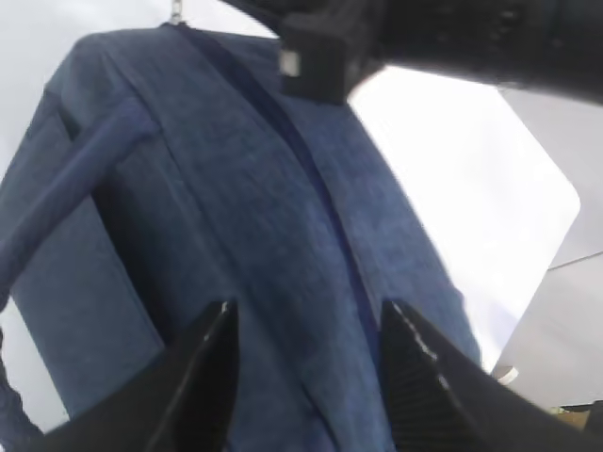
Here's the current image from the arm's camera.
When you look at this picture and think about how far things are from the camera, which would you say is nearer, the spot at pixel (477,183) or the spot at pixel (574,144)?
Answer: spot at pixel (477,183)
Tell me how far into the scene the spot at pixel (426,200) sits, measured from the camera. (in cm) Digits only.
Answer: 45
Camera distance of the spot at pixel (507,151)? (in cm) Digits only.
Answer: 56
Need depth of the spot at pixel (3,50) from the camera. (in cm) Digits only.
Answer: 31
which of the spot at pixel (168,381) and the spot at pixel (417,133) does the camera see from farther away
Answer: spot at pixel (417,133)
